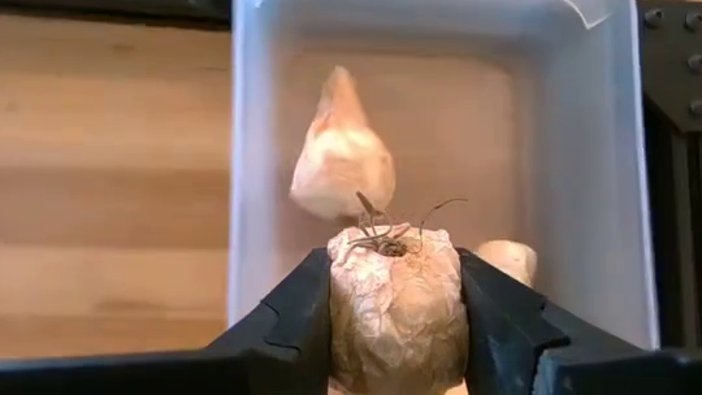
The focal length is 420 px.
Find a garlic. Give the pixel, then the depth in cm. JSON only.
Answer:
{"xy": [393, 305], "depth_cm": 8.5}

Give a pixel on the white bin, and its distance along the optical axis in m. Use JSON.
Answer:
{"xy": [432, 39], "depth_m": 0.181}

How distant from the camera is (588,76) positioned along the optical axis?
155mm

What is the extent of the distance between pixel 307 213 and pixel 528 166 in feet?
0.34

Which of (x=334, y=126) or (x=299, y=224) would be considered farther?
(x=299, y=224)

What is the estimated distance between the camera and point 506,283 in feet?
0.27

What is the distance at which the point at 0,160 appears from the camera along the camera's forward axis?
175 millimetres

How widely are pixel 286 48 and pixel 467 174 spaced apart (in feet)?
0.32

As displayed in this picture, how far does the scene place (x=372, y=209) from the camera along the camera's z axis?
158 millimetres

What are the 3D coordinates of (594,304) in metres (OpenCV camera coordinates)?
(0.090, 0.039, 0.152)

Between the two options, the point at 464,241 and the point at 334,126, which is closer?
the point at 334,126

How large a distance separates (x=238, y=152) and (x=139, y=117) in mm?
88

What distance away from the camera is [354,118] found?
0.538 feet

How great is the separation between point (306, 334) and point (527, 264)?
0.12 metres

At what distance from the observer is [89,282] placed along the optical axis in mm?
174

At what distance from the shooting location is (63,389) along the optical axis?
0.03 metres

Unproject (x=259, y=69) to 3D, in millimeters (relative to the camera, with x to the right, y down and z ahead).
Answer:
(-30, -43, 140)

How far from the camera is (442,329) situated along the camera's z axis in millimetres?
85

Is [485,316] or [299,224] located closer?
[485,316]
